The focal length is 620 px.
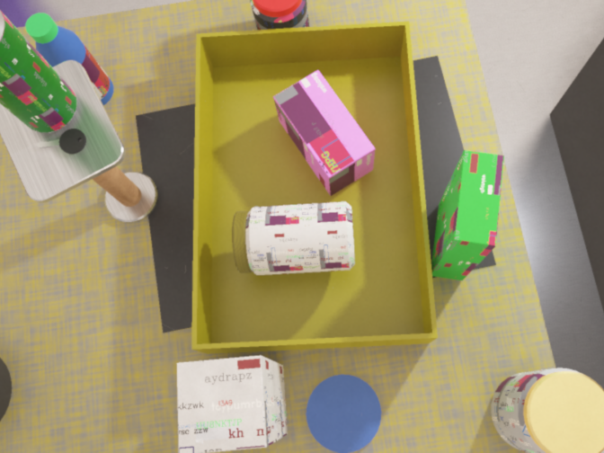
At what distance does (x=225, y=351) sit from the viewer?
71.0 centimetres

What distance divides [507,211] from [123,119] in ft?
1.66

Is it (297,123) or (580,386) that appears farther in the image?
(297,123)

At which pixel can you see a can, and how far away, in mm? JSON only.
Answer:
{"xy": [4, 65], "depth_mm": 478}

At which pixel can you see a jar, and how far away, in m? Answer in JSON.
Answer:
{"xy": [294, 238], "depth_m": 0.656}

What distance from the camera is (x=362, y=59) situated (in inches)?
32.05

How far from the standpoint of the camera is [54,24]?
692 mm

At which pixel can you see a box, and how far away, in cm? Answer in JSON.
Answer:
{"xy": [467, 216], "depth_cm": 56.7}

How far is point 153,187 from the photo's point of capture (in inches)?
30.75

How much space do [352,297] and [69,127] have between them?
361 mm

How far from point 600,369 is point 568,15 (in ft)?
2.83

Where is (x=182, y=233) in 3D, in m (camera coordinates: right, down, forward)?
(-0.148, 0.008, 0.771)

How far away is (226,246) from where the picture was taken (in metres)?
0.76

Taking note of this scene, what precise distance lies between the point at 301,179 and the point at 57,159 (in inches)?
11.81

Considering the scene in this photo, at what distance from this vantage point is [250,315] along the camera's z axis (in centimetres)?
73.6

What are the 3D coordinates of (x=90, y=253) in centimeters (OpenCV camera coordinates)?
(-26.2, 3.3, 77.5)

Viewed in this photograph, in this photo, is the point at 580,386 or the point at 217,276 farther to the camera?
the point at 217,276

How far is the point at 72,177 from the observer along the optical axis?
570 mm

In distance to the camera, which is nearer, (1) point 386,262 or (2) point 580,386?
(2) point 580,386

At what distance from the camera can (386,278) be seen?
735mm
